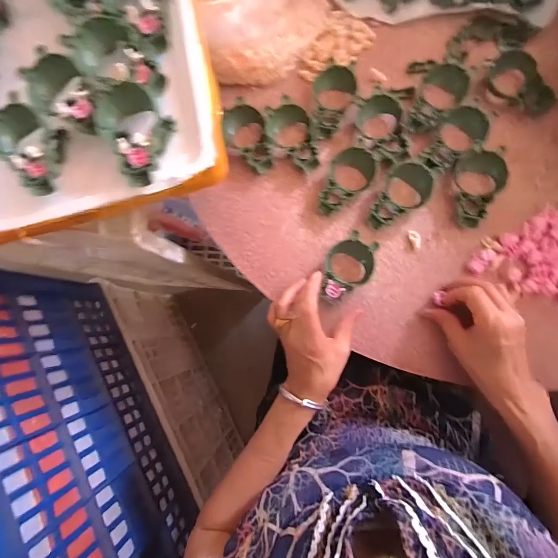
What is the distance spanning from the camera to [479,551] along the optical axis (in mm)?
215

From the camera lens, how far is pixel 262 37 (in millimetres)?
428

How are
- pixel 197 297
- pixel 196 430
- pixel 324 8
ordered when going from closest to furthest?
pixel 324 8 < pixel 196 430 < pixel 197 297

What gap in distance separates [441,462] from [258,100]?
1.597 ft

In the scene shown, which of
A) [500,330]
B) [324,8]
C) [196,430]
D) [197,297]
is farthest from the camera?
[197,297]

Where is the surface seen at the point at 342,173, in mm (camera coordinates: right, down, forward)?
(88, -145, 450)

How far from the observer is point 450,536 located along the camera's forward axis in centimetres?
21.3

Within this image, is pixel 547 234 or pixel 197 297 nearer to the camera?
pixel 547 234

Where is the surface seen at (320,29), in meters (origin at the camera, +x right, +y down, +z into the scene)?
(0.057, -0.346, 0.452)

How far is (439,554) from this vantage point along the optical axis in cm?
20.6

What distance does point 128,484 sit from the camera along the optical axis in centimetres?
59.5

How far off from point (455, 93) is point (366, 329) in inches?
13.07

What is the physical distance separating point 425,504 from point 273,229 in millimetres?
333

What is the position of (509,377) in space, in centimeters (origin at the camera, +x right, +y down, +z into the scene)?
(23.6, 10.1, 33.7)

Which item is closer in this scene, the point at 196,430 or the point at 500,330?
the point at 500,330

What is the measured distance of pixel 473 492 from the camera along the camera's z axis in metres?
0.266

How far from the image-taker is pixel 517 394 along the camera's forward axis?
33.4 cm

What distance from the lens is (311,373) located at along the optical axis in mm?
369

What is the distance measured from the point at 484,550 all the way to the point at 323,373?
193mm

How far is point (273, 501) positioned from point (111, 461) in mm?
417

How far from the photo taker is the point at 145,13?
1.074ft

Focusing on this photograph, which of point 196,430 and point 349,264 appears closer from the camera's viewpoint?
point 349,264

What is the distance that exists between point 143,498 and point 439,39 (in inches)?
35.31
